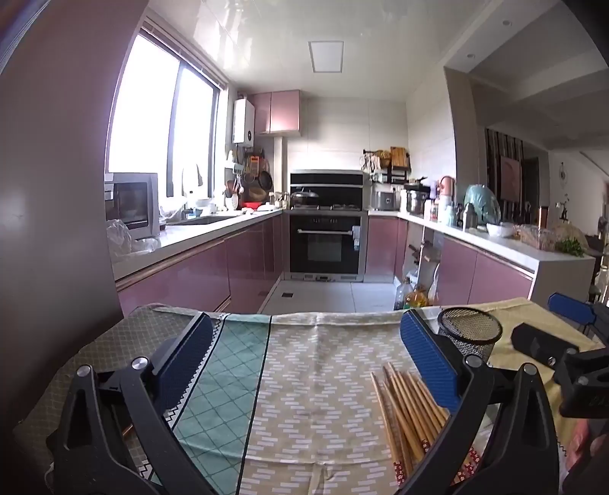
Estimate the distance that separates pixel 450,376 and pixel 230,370. I need it in m. Tell me briefly.
From pixel 450,376 to pixel 230,370 it is 0.30m.

Between pixel 140,115 and pixel 471,171, what's closest to the camera? Answer in a sentence.
Comparing pixel 140,115 and pixel 471,171, the smaller distance from the camera belongs to pixel 140,115.

Which of pixel 450,376 or pixel 406,292 is the shorter distance from the camera? Answer in a sentence.
Checking pixel 450,376 against pixel 406,292, the one with less depth is pixel 450,376.

Estimate the camera's range to pixel 230,370. I need it in m. Answer in a sentence.
Seen from the camera, pixel 230,370 lies at a depth of 0.28m.

Tell me the distance between the camera and pixel 420,287. I need it in m. Tell me briefly.
Along the camera's viewing axis, pixel 420,287 is 1.72m out.

